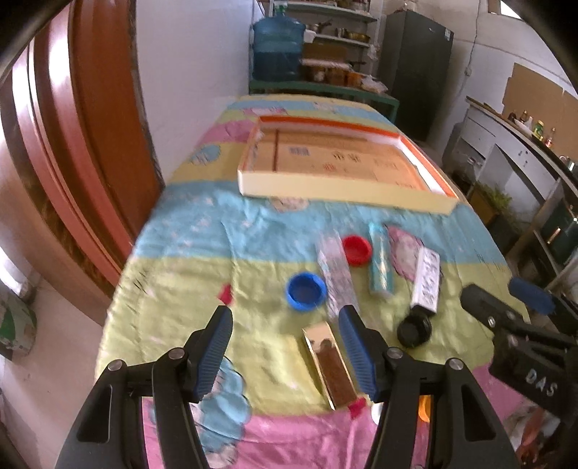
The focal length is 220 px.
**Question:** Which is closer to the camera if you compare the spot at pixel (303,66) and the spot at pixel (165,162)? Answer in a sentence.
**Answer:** Of the spot at pixel (165,162) and the spot at pixel (303,66), the one nearer the lens is the spot at pixel (165,162).

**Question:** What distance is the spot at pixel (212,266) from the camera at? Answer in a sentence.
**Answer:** The camera sees the spot at pixel (212,266) at a depth of 18.8cm.

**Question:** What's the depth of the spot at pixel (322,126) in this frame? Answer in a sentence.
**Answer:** The picture puts the spot at pixel (322,126) at a depth of 38.0cm.

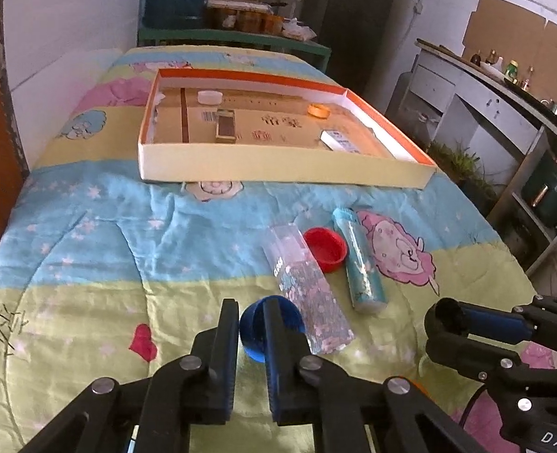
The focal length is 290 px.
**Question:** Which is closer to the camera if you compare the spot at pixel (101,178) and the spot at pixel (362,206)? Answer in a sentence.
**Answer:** Of the spot at pixel (362,206) and the spot at pixel (101,178), the one nearer the lens is the spot at pixel (101,178).

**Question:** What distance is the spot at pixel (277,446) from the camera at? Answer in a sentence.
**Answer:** The camera sees the spot at pixel (277,446) at a depth of 9.9cm.

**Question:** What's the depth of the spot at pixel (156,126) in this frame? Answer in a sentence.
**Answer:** The picture puts the spot at pixel (156,126) at a depth of 25.6cm.

